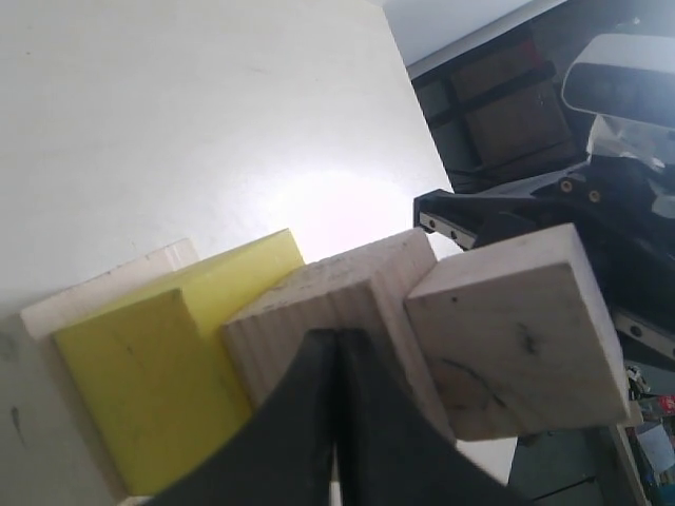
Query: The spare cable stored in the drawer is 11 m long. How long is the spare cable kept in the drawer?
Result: 11 m
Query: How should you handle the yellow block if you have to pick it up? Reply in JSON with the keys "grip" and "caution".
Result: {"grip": "close the fingers on two opposite flat faces with moderate force", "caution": "avoid knocking the wooden blocks right beside it"}
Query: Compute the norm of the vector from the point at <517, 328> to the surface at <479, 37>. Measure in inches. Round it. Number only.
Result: 47
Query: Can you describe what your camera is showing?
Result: Several wooden blocks, one of them painted yellow, sit close together on a pale tabletop, with dark mechanical parts on the right and dark, blurry gripper fingers at the bottom.
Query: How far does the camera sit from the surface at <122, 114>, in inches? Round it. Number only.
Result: 13
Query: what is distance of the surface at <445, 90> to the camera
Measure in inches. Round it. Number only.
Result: 134
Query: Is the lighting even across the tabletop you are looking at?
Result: No, there is a bright patch of glare on the pale surface.
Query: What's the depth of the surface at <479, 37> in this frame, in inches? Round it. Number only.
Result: 46
